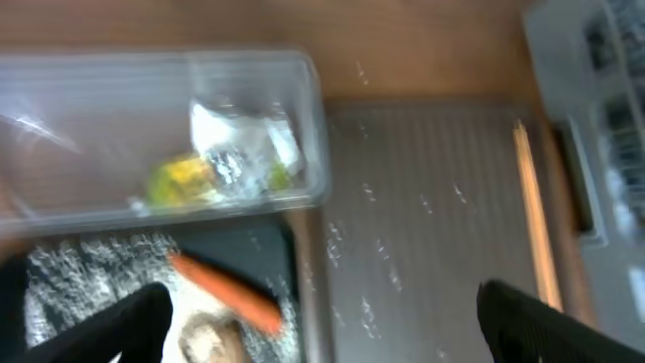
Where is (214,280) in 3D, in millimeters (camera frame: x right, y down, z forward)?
(-110, 98, 323)

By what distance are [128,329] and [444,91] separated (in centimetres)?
42.2

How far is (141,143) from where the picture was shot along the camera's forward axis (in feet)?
1.148

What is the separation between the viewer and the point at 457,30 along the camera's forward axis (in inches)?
17.00

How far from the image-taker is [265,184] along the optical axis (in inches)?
10.38

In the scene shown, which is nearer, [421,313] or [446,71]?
[421,313]

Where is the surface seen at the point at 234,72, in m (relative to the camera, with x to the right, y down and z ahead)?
(-0.083, -0.101, 0.300)

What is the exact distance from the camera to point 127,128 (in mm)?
350

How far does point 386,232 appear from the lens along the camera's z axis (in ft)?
1.231

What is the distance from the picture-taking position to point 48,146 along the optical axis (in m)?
0.337

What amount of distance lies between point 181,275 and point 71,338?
298mm

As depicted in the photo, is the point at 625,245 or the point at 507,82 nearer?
the point at 625,245

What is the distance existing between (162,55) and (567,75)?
1.584 feet

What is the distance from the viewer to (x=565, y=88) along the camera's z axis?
401 mm

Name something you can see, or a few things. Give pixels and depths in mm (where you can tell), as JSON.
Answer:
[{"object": "clear tub", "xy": [101, 121]}, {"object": "yellow-green wrapper", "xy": [176, 182], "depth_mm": 324}, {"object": "crumpled white tissue", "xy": [242, 136], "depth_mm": 352}]

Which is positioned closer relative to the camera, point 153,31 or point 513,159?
point 153,31

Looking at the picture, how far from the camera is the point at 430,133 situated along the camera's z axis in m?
0.401

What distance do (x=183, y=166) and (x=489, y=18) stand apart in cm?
43.6
